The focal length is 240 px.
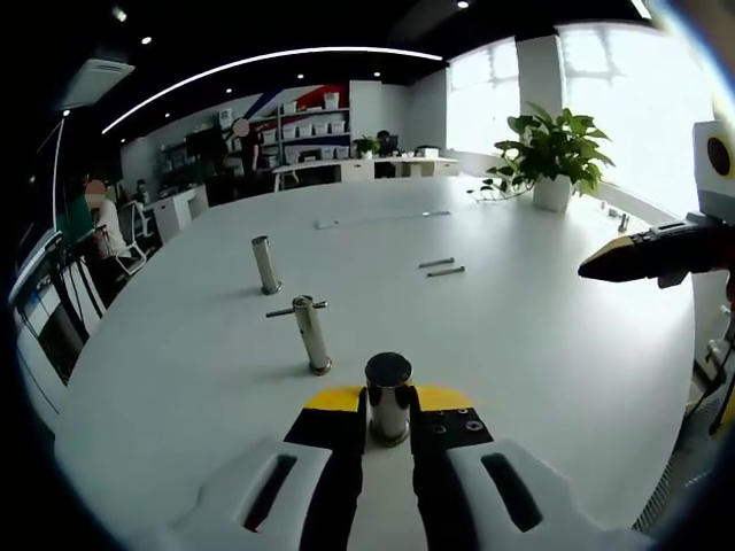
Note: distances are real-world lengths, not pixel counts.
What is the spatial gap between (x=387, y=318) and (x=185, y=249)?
0.497 m

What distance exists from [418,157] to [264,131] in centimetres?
354.2

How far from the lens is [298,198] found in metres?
0.743

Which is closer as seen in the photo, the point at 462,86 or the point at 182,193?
the point at 182,193

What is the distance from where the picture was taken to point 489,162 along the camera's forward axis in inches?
114.58

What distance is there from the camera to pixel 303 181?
13.644 feet

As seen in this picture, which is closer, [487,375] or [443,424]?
[443,424]

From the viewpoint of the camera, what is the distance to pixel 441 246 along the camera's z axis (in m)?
0.364

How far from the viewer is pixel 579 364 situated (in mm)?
154

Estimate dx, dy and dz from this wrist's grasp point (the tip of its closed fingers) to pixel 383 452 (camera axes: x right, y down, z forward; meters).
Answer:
(-0.003, 0.043, 0.001)

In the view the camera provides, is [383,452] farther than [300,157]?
No

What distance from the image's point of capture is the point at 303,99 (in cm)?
417.4

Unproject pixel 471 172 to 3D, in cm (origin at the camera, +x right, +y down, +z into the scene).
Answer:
(137.8, -166.5, 333.7)

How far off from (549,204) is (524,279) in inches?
21.28

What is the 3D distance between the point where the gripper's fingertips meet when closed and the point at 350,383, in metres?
0.056

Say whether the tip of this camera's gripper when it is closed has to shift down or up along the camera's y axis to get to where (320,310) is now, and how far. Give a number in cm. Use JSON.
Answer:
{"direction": "up", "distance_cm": 2.8}

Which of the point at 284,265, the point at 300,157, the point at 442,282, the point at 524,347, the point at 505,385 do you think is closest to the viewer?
the point at 505,385

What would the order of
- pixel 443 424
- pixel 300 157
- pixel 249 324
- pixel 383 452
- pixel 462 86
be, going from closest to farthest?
1. pixel 443 424
2. pixel 383 452
3. pixel 249 324
4. pixel 462 86
5. pixel 300 157

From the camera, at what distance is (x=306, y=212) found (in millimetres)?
563

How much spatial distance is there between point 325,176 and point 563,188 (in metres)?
3.963

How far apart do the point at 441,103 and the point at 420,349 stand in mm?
4806

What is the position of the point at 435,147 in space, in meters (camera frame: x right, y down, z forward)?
(0.913, -2.270, 3.657)

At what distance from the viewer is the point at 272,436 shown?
12.1cm

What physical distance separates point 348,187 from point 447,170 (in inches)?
104.89

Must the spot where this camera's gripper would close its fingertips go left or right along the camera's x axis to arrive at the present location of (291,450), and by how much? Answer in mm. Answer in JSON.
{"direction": "left", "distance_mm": 30}

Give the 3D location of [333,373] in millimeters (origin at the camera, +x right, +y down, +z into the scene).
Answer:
(-36, 70, 170)

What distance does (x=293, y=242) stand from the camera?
39.4cm
